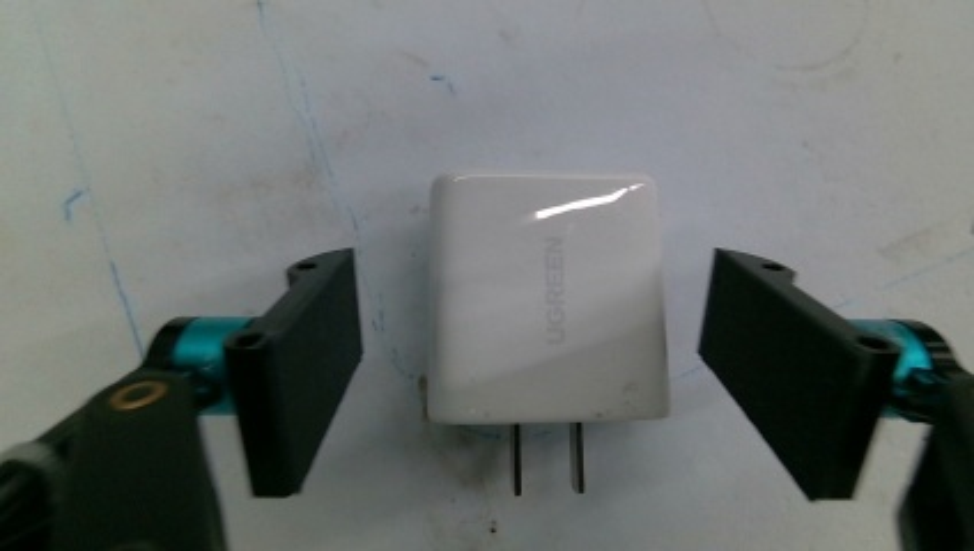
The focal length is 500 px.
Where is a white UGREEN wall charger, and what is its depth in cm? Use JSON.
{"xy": [550, 334], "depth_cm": 9.5}
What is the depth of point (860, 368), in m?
0.064
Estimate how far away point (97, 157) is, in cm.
11.9
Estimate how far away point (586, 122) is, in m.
0.130
